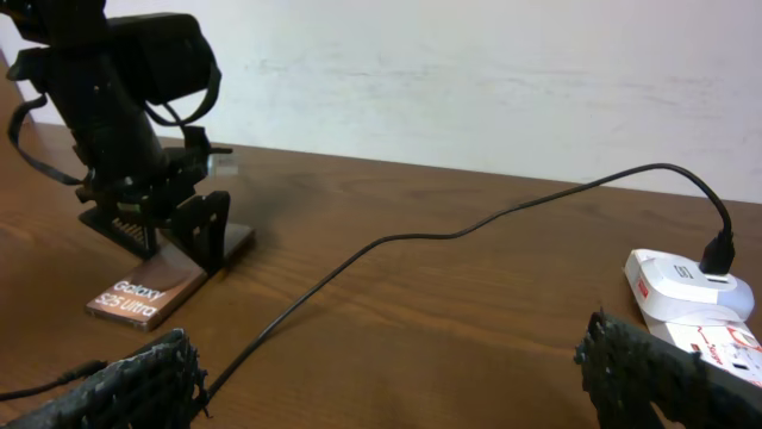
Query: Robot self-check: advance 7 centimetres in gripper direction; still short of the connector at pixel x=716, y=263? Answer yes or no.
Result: yes
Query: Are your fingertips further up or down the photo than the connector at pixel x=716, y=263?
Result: In the photo, the fingertips appear further down.
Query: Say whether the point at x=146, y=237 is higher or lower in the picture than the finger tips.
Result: The point at x=146, y=237 is higher in the picture.
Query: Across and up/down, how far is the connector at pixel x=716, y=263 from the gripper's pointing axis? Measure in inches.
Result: It's 10.1 inches to the right and 3.3 inches down in the gripper's frame.
